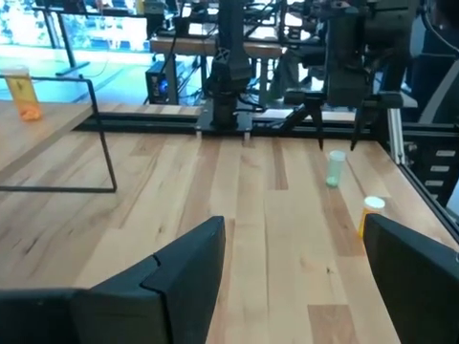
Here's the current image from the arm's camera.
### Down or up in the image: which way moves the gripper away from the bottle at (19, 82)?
down

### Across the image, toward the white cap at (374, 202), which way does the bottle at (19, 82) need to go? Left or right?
right

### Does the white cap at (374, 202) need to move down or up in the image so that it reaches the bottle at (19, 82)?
up

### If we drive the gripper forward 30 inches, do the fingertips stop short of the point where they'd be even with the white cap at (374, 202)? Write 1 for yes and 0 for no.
0

